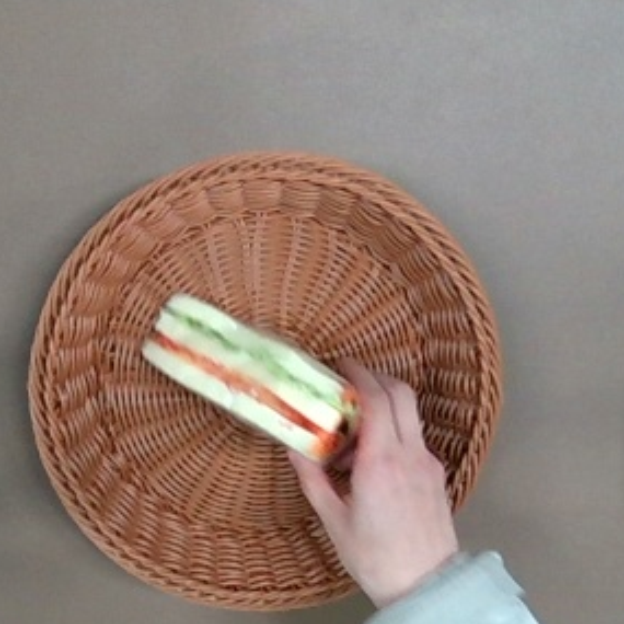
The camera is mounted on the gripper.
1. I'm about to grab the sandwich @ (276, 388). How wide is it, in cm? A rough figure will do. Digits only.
5
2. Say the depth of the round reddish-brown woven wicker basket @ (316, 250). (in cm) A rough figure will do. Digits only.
55
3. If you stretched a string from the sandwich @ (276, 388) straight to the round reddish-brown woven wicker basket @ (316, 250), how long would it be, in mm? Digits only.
117
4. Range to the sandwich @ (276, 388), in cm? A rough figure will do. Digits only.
48
